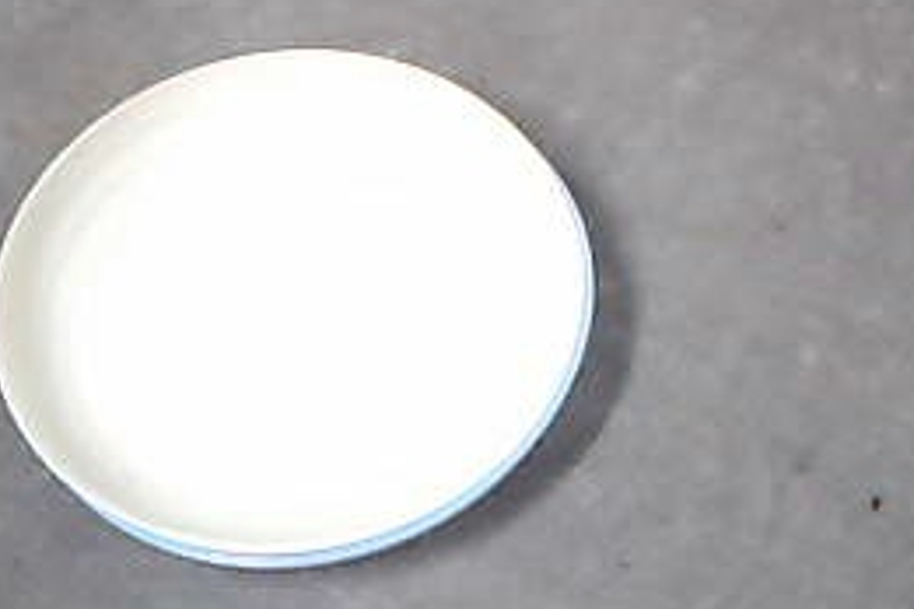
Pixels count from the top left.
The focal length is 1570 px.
[INFO] the blue plate seen at (523,435) measured width (cm): 20.0
